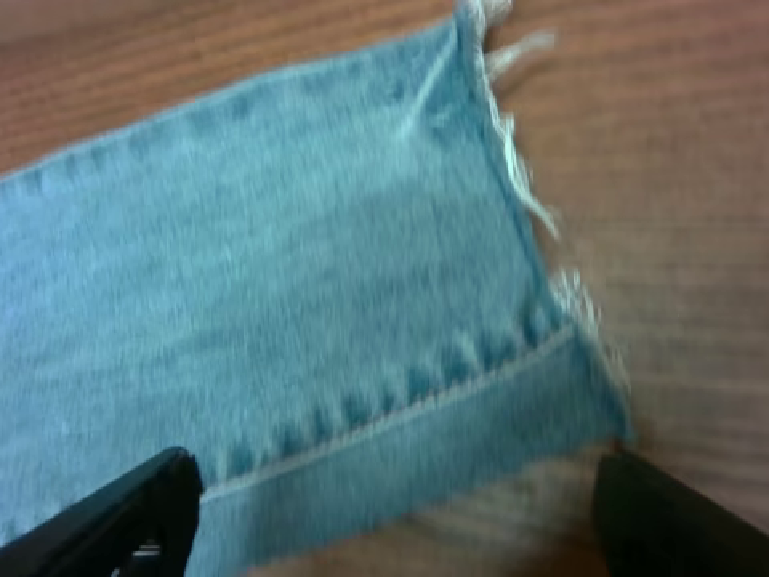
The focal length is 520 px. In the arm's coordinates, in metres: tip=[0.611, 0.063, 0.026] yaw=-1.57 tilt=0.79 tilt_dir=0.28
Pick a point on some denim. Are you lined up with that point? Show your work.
Denim: pixel (242, 287)
Where the gripper would land if it went straight down: (429, 473)
Gap right in the image ≈ -0.056 m
Gap up in the image ≈ 0.051 m
Image right, in the arm's axes = (cos(yaw), sin(yaw)) = (cos(-1.57), sin(-1.57)) = (0.001, -1.000)
Image up, in the arm's axes = (-sin(yaw), cos(yaw)) = (1.000, 0.001)
Move = gap right × image right + gap up × image up = -0.056 × (0.001, -1.000) + 0.051 × (1.000, 0.001) = (0.051, 0.056) m
Target = tip + move = (0.611, 0.063) + (0.051, 0.056) = (0.662, 0.119) m
Distance to move = √(0.051² + 0.056²) = 0.076 m
Lined up (within 0.02 m)? 0.076 ≥ 0.02, so no
